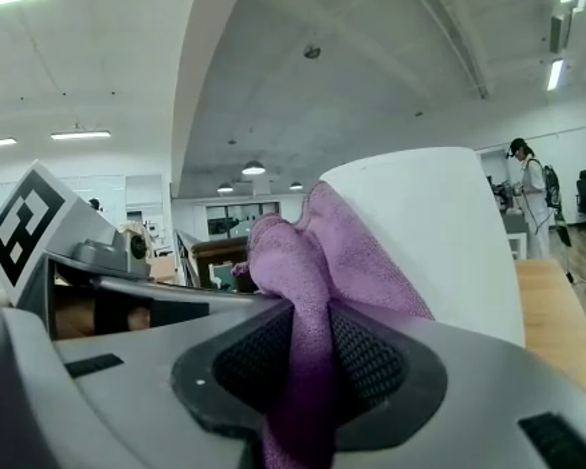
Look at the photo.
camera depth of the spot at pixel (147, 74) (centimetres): 243
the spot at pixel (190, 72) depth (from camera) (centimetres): 111
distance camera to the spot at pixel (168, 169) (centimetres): 456
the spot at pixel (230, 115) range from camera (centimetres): 422
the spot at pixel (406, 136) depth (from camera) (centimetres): 517
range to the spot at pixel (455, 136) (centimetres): 415
